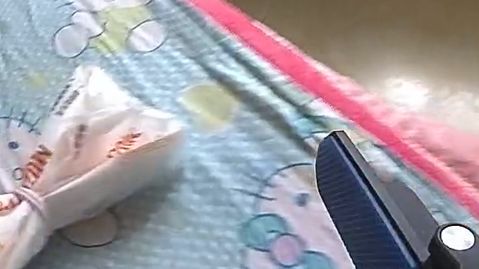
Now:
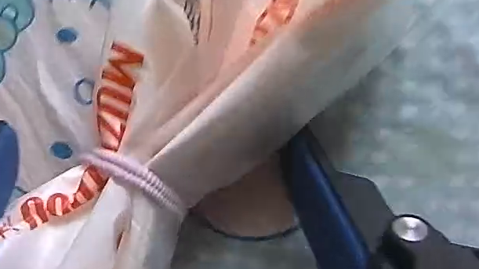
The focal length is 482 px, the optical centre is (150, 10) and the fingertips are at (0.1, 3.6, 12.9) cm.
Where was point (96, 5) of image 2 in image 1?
[31, 132]
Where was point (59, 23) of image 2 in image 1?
[10, 138]
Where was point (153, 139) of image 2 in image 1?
[48, 188]
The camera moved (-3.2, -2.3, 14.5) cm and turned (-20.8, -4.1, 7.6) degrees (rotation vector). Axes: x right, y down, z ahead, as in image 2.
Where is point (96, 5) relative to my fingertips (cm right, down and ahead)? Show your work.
Same point in image 1: (31, 132)
Lens distortion: too large to triangulate
Depth by eye: about 16.6 cm
Right of the camera = (x - centre x) * depth / focal length = (96 - 150) * 16.6 / 482 = -1.9 cm
Down from the camera = (y - centre y) * depth / focal length = (5 - 10) * 16.6 / 482 = -0.2 cm
Offset = (right, down, depth) - fingertips = (-1.9, -0.2, 16.6) - (0.1, 3.6, 12.9) = (-2.0, -3.8, 3.7) cm
Between the fingers? no
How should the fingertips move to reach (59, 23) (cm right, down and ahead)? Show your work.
Same point in image 1: (10, 138)
Lens distortion: too large to triangulate
Depth by eye: about 17.0 cm
Right of the camera = (x - centre x) * depth / focal length = (59 - 150) * 17.0 / 482 = -3.2 cm
Down from the camera = (y - centre y) * depth / focal length = (23 - 10) * 17.0 / 482 = 0.5 cm
Offset = (right, down, depth) - fingertips = (-3.2, 0.5, 17.0) - (0.1, 3.6, 12.9) = (-3.3, -3.1, 4.1) cm
Between the fingers? no
